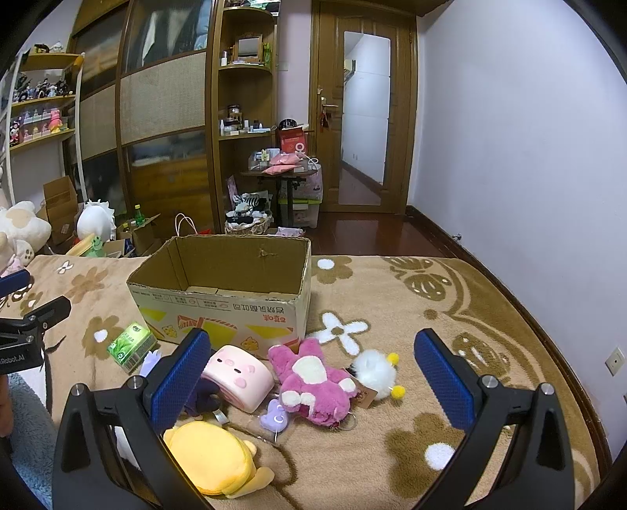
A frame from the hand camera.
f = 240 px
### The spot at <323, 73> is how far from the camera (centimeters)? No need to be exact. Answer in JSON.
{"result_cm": 148}

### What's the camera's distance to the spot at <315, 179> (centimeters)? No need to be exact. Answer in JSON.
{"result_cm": 153}

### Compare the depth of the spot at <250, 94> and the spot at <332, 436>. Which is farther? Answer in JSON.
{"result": "spot at <250, 94>"}

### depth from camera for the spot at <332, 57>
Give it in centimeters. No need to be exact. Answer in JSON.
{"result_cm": 141}

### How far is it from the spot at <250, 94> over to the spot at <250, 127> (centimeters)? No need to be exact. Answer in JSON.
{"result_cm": 23}

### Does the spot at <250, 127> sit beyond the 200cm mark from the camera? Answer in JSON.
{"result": false}

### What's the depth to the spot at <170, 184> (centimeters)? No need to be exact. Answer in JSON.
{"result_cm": 133}

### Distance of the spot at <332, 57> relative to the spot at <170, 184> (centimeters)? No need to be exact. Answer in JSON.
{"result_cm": 155}

